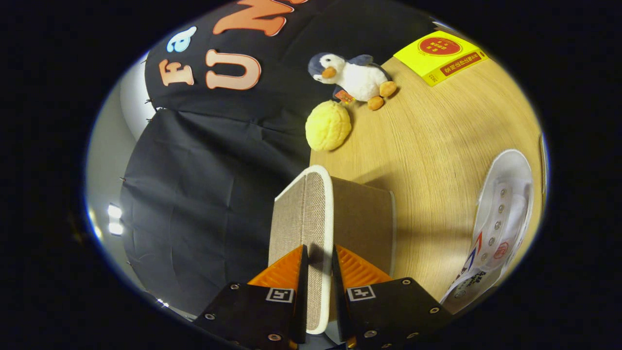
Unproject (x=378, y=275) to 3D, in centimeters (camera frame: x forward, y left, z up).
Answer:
(8.1, -4.2, -7.1)

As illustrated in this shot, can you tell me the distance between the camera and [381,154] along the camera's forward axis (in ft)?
1.080

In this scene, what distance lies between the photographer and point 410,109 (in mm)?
260

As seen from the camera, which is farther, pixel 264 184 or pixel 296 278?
pixel 264 184

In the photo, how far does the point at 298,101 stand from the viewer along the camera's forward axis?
795 millimetres

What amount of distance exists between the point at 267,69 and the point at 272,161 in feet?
2.138

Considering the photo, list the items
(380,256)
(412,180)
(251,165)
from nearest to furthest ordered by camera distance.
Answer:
(380,256)
(412,180)
(251,165)

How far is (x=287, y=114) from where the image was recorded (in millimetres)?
934

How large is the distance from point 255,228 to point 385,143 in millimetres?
862

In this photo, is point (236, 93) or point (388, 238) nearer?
point (388, 238)

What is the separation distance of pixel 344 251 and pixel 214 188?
0.940 meters

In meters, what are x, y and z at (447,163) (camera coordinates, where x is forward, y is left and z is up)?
(0.181, -0.203, 0.032)

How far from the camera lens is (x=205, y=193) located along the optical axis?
0.791m

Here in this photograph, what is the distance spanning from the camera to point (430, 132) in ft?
0.709

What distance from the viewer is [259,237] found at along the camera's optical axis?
0.867 m

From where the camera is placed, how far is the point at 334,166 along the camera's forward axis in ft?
1.685

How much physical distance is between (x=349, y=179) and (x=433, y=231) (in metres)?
0.274
